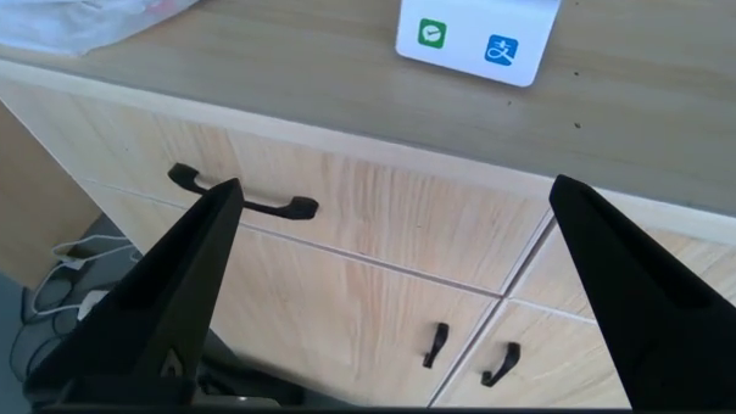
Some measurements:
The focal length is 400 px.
depth excess of point (74, 283) over the scanner located at (478, 32) = 917 millimeters
camera range to point (656, 98) = 250 millimeters
measured depth of point (333, 132) = 242 millimeters
